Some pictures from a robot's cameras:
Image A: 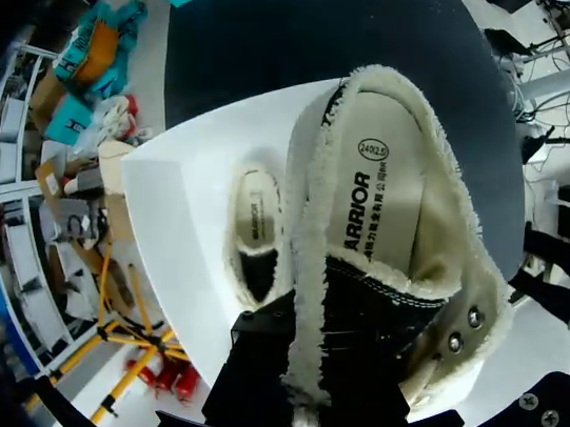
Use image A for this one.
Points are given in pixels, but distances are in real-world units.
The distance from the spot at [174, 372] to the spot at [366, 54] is 217.7 centimetres.
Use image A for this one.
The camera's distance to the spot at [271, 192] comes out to 29.4 centimetres.
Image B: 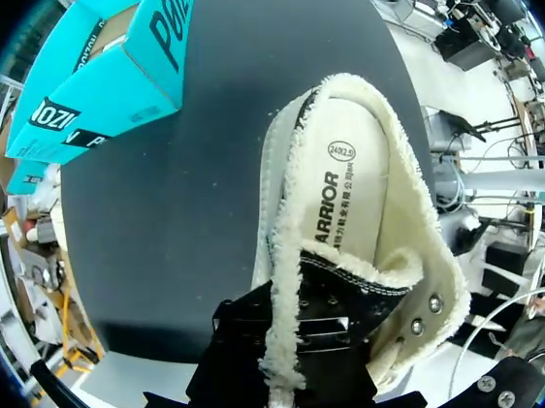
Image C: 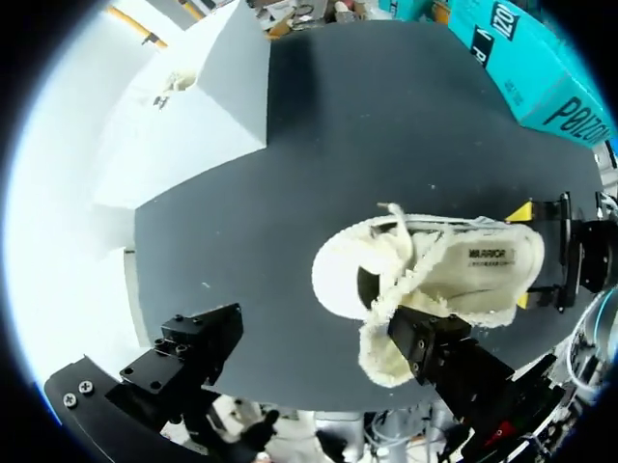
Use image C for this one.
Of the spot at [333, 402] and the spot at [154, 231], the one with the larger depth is the spot at [154, 231].
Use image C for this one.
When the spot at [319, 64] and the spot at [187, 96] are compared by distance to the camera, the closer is the spot at [187, 96].
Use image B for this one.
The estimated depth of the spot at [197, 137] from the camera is 24.8 centimetres.
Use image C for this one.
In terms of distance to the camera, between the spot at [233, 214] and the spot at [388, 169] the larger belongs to the spot at [233, 214].
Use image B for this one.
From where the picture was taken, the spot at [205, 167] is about 25.1 centimetres away.
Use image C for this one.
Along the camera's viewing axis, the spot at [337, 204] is 21.9 centimetres out.
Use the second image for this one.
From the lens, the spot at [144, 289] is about 24.6 centimetres away.
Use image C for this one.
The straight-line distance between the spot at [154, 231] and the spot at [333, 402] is 40.5 centimetres.
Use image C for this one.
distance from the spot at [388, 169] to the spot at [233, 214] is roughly 19.7 centimetres
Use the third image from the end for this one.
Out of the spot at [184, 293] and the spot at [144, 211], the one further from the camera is the spot at [184, 293].
